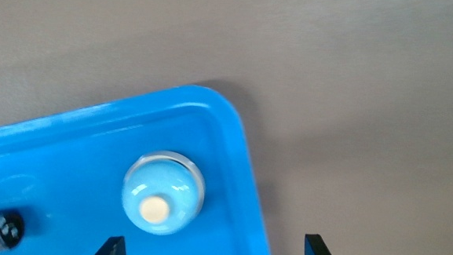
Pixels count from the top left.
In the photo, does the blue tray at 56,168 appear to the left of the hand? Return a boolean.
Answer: true
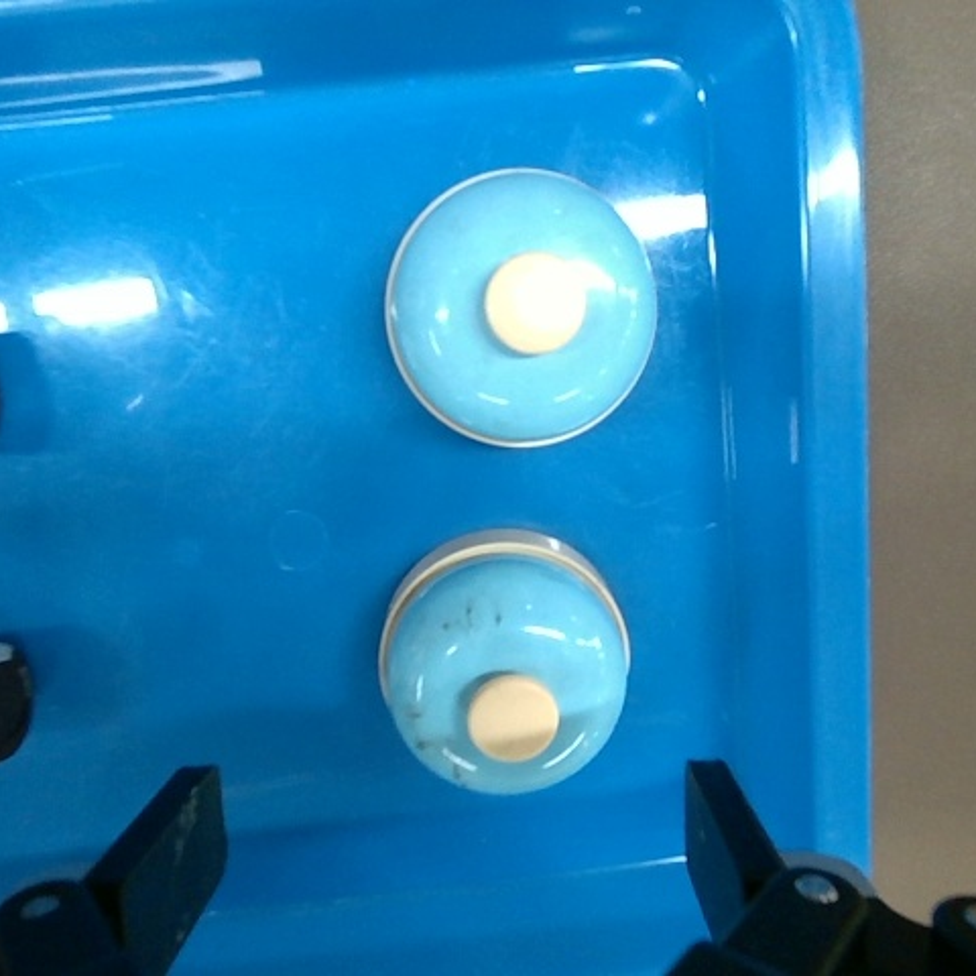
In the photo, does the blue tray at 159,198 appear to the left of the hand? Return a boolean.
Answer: true
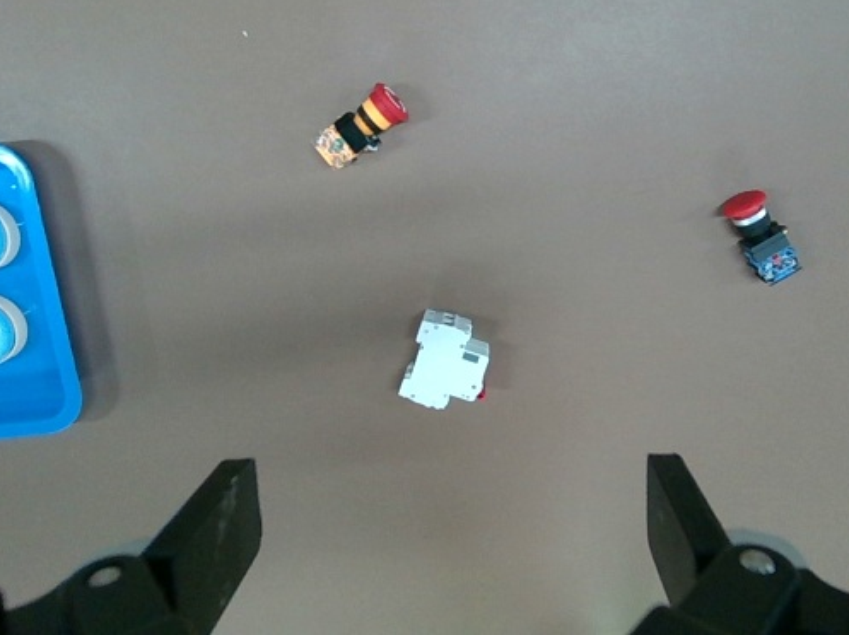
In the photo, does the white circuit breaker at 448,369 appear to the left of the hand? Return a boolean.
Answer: true
